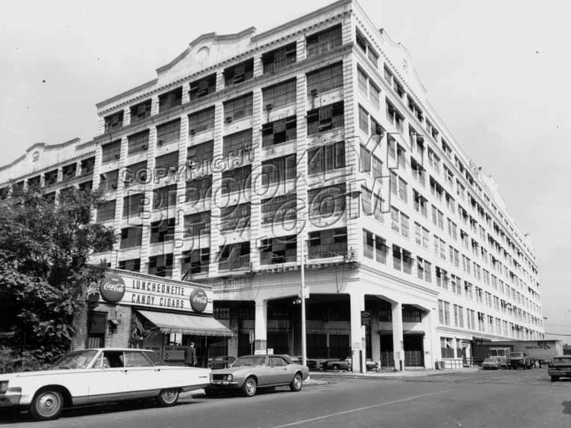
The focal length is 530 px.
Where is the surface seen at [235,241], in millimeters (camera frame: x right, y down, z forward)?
(-4190, 2327, 44418)

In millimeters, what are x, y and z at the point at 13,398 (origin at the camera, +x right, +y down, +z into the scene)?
(-6160, 4188, 12035)

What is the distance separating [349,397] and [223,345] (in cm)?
3133

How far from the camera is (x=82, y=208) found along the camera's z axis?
68.5ft

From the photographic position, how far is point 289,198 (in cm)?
4156

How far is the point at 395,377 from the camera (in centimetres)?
3312

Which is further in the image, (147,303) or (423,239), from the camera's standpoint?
(423,239)

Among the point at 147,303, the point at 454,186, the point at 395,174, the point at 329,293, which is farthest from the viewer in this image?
the point at 454,186

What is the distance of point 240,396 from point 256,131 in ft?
97.8

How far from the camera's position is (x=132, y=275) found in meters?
25.4

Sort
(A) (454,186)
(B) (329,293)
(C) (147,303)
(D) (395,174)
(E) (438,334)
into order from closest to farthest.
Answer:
(C) (147,303), (B) (329,293), (D) (395,174), (E) (438,334), (A) (454,186)

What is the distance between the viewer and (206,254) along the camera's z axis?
46527mm

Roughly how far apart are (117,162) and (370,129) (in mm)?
28573

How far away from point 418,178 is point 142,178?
90.9 feet

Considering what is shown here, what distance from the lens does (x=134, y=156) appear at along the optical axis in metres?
54.9

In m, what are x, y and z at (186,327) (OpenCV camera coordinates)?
(-4.96, 5.71, 26.77)

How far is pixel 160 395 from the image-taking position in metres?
15.2

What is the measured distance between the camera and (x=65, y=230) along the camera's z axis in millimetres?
20434

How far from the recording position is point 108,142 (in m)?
58.0

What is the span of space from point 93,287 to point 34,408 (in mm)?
11505

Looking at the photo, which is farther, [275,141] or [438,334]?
[438,334]

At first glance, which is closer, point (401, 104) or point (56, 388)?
point (56, 388)

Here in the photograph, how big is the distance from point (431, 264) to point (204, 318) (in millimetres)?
31823
